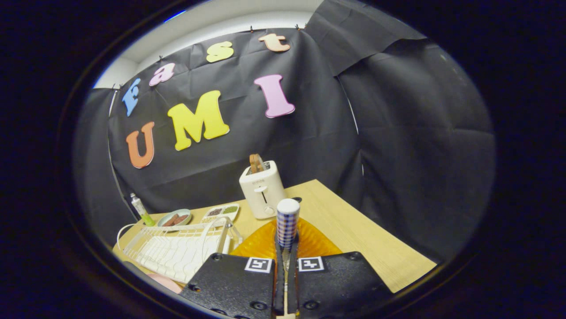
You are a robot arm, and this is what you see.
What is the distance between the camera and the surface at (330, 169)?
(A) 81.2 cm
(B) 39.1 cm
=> (A)
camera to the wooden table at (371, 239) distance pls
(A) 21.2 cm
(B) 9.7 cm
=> (A)
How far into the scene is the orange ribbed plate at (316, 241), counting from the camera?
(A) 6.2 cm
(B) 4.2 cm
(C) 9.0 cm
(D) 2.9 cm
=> (C)
